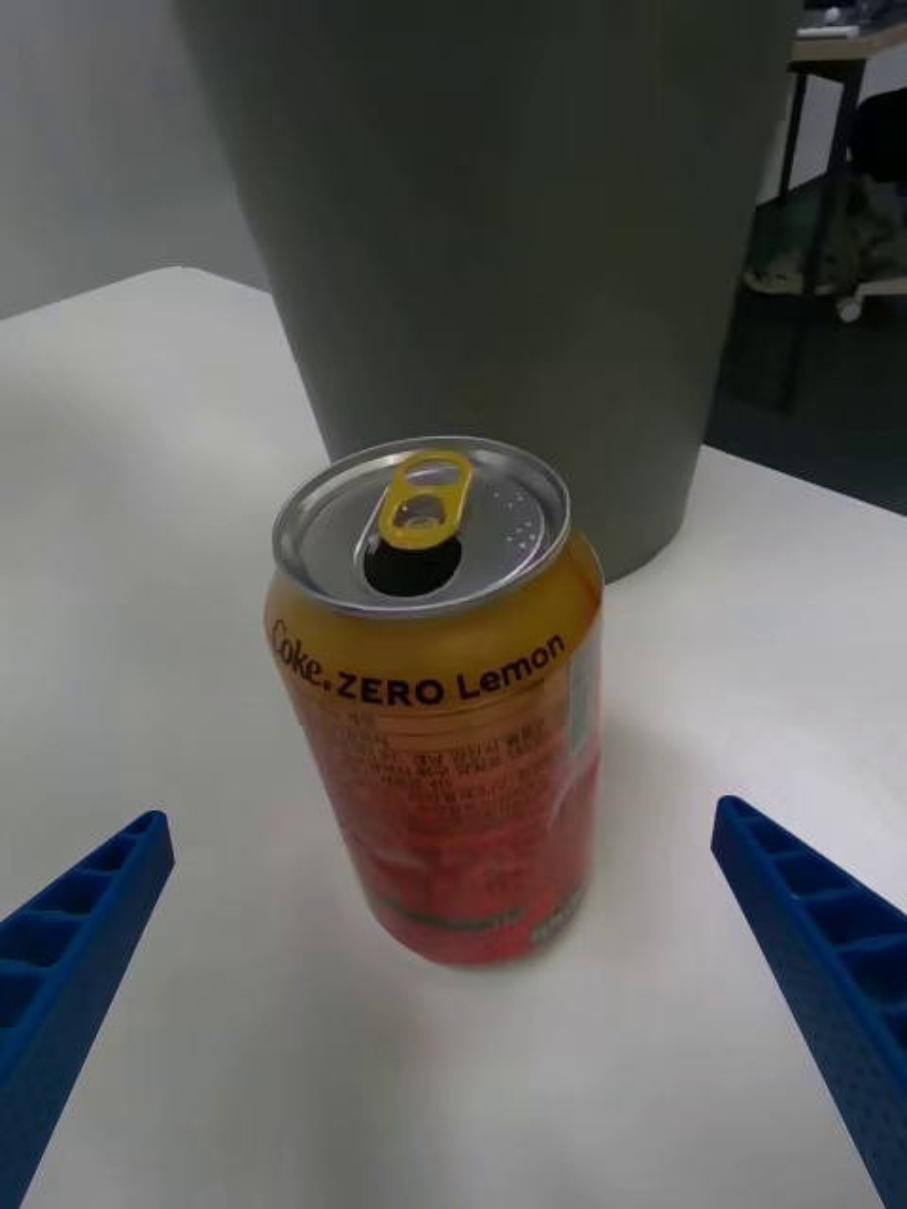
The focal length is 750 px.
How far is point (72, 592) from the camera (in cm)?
35.1
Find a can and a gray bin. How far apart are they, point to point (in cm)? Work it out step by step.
Can: pixel (456, 718), depth ≈ 12.6 cm
Gray bin: pixel (511, 244), depth ≈ 20.9 cm
Gap in the image plane ≈ 12.3 cm
Depth gap = 20.9 − 12.6 = 8.3 cm
Total distance = √(gap in the image plane² + depth gap²) = √(12.3² + 8.3²) = 14.8 cm
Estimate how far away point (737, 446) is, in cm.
164.3
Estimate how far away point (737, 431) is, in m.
1.693
